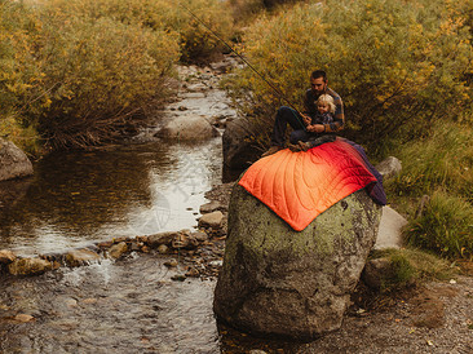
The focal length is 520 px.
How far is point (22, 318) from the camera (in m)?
6.36
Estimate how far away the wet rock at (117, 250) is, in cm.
825.0
